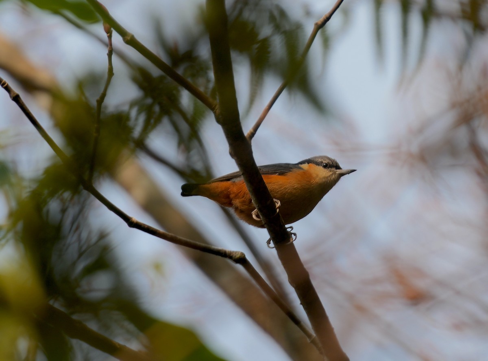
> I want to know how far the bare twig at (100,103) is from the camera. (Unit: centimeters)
About 49.7 centimeters from the camera.
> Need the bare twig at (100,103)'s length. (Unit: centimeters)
around 10.8 centimeters
